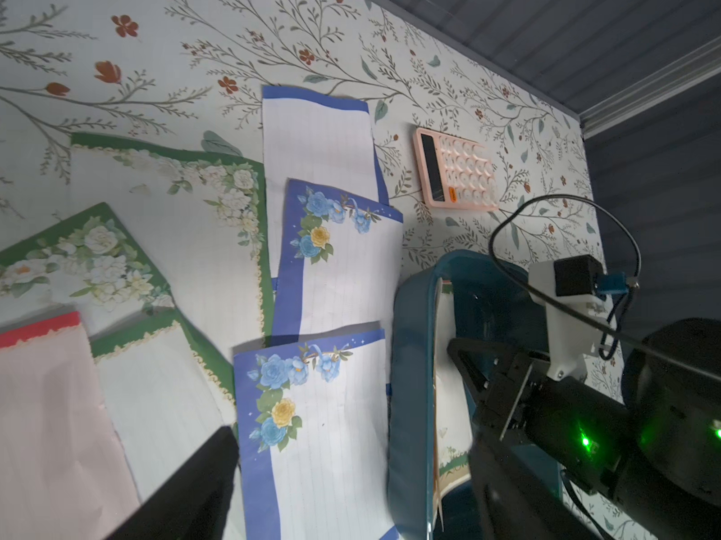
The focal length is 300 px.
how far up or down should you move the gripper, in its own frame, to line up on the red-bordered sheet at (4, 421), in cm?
The gripper should go 5.0 cm down.
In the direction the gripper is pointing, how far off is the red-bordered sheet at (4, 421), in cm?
4.6 cm along the approach axis.
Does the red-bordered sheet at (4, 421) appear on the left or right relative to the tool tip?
Left, judging by the image.
